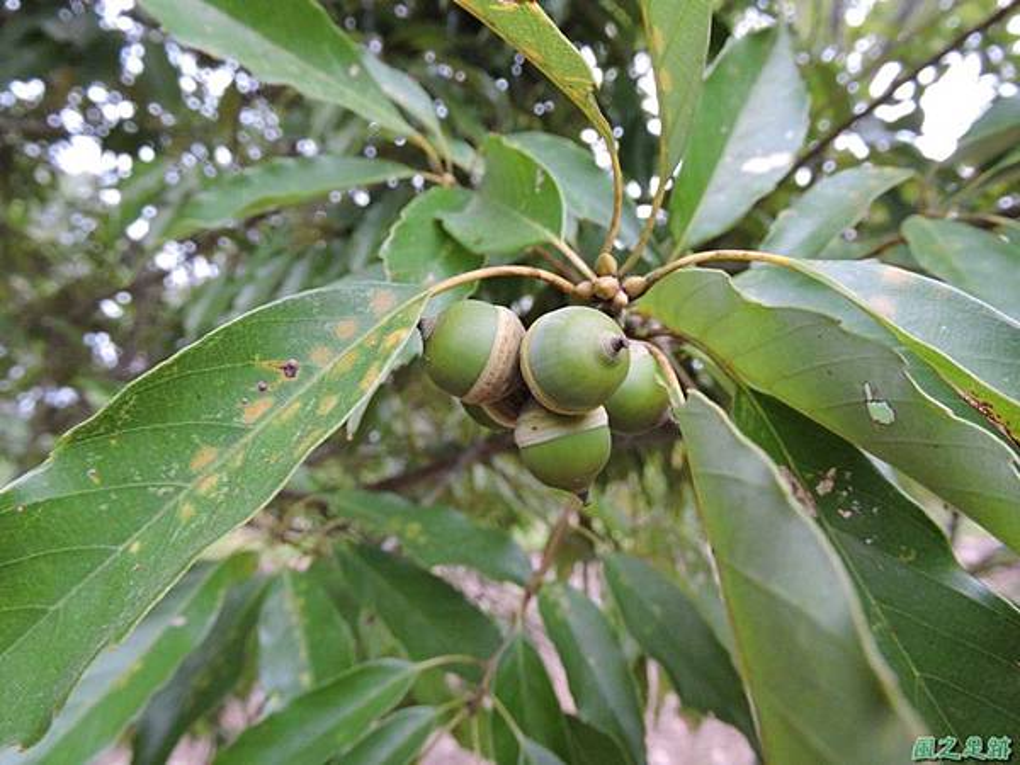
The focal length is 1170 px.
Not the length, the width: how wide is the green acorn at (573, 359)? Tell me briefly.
Around 1.4 centimeters across.

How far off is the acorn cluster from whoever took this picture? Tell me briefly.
About 16.1 centimeters from the camera.

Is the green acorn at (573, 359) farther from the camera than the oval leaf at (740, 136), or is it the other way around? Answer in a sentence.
The oval leaf is deeper.

